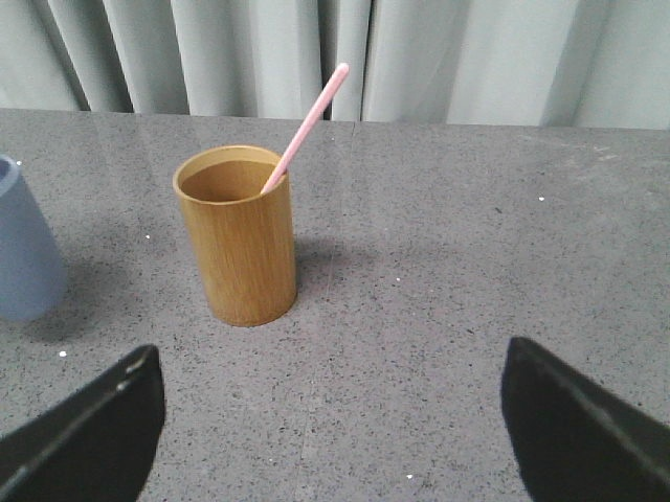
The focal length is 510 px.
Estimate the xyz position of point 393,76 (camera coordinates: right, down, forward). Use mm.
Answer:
(78, -206, 658)

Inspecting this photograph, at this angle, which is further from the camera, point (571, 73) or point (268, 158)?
point (571, 73)

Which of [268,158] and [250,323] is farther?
[250,323]

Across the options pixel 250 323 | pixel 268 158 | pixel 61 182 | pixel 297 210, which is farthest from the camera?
pixel 61 182

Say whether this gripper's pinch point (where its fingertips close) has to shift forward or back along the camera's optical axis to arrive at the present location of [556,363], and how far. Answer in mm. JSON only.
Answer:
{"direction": "back", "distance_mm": 17}

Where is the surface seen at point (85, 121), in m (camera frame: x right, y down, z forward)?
(-0.336, -0.160, 0.710)

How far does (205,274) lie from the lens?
40.2 cm

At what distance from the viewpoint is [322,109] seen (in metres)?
0.33

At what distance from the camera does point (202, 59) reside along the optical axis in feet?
2.22

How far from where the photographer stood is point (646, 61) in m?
0.64

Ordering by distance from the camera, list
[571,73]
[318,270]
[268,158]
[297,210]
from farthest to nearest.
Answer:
[571,73]
[297,210]
[318,270]
[268,158]

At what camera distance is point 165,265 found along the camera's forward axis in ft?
1.61

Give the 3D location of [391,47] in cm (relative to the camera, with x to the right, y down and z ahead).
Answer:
(7.3, -23.4, 63.2)

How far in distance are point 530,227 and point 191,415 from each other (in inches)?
14.35

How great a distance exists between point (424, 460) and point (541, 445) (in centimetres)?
26.7

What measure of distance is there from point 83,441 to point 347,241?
438 mm

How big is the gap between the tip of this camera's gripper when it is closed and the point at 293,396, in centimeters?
27.7

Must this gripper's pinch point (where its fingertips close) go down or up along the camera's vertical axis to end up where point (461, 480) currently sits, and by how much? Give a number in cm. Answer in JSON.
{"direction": "down", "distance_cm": 12.2}

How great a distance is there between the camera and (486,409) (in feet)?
1.21

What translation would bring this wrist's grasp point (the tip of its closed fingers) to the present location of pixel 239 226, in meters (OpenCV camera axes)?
(-0.067, -0.041, 0.240)

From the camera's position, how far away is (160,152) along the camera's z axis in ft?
2.12

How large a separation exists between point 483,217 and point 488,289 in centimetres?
10.6

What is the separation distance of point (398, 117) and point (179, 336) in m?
0.43

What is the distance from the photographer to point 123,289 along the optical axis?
0.47 metres

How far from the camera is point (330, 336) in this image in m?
0.42

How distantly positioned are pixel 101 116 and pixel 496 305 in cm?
58.4

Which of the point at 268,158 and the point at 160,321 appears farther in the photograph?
the point at 160,321
